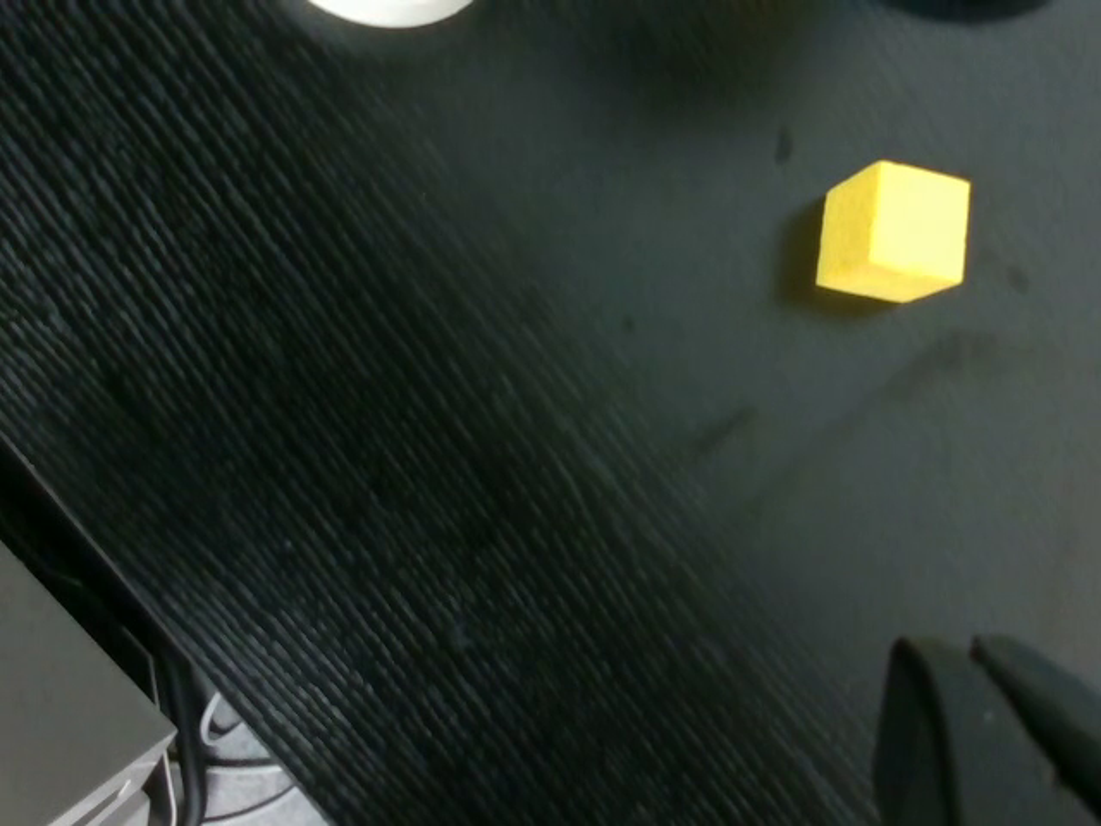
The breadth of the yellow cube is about 1.9 inches.
